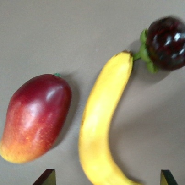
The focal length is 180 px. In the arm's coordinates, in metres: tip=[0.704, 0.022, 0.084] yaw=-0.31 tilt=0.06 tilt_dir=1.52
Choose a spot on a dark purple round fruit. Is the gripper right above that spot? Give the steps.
Dark purple round fruit: at (170, 43)
Where the gripper would land: (111, 159)
Gap right in the picture ≈ 0.068 m
Gap up in the picture ≈ 0.133 m
Picture right, in the arm's axes = (cos(yaw), sin(yaw)) = (cos(-0.31), sin(-0.31)) = (0.952, -0.305)
Picture up, in the arm's axes = (-sin(yaw), cos(yaw)) = (0.305, 0.952)
Move = gap right × picture right + gap up × picture up = 0.068 × (0.952, -0.305) + 0.133 × (0.305, 0.952) = (0.105, 0.106) m
Goal = tip + move = (0.704, 0.022) + (0.105, 0.106) = (0.809, 0.128) m
Length of the move = √(0.105² + 0.106²) = 0.149 m
Lined up (within 0.02 m)? 0.149 ≥ 0.02, so no
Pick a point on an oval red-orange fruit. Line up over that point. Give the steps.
Oval red-orange fruit: at (35, 119)
Where the gripper would land: (111, 159)
Gap right in the picture ≈ -0.080 m
Gap up in the picture ≈ 0.054 m
Picture right, in the arm's axes = (cos(yaw), sin(yaw)) = (cos(-0.31), sin(-0.31)) = (0.952, -0.305)
Picture up, in the arm's axes = (-sin(yaw), cos(yaw)) = (0.305, 0.952)
Move = gap right × picture right + gap up × picture up = -0.080 × (0.952, -0.305) + 0.054 × (0.305, 0.952) = (-0.060, 0.076) m
Goal = tip + move = (0.704, 0.022) + (-0.060, 0.076) = (0.644, 0.098) m
Length of the move = √((-0.060)² + 0.076²) = 0.097 m
Lined up before the move (within 0.02 m)? 0.097 ≥ 0.02, so no
